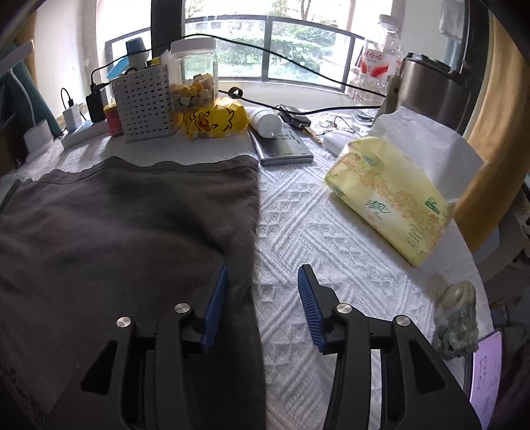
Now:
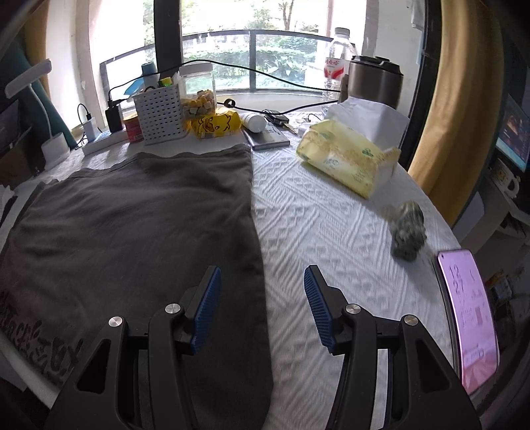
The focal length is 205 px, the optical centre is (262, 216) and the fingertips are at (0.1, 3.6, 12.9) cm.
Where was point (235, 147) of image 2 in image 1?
[237, 159]
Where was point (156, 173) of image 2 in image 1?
[122, 197]
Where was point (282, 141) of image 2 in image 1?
[302, 155]
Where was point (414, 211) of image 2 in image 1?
[471, 303]
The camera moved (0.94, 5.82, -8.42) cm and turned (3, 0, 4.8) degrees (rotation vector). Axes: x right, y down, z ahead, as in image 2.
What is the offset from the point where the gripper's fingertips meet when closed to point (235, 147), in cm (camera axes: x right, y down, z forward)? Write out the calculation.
In image 1: (237, 159)
Lens distortion: too large to triangulate
Depth ≈ 29.0 cm
Right of the camera ≈ -4.0 cm
Down from the camera ≈ -10.3 cm
From the fingertips = (right, down, depth) - fingertips = (-4.0, -10.3, 29.0) - (0.1, 3.6, 12.9) = (-4.1, -13.9, 16.1) cm
If I closed now, would that point be between the fingertips? no
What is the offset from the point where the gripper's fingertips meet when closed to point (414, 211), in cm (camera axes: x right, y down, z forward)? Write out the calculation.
In image 1: (471, 303)
Lens distortion: too large to triangulate
Depth ≈ 15.6 cm
Right of the camera ≈ 14.4 cm
Down from the camera ≈ -0.4 cm
From the fingertips = (right, down, depth) - fingertips = (14.4, -0.4, 15.6) - (0.1, 3.6, 12.9) = (14.3, -4.0, 2.7) cm
If I closed now, would that point be between the fingertips? no
